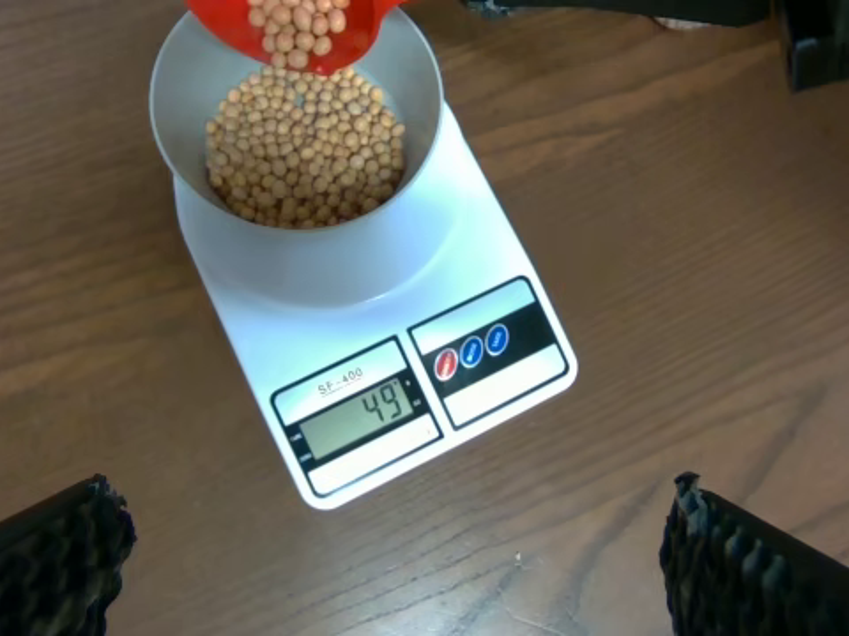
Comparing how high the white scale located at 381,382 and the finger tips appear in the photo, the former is higher.
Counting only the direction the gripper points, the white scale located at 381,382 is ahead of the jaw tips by 167 mm.
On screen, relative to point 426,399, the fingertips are lower.
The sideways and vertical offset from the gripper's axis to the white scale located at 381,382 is 9 mm to the left and 79 mm down.
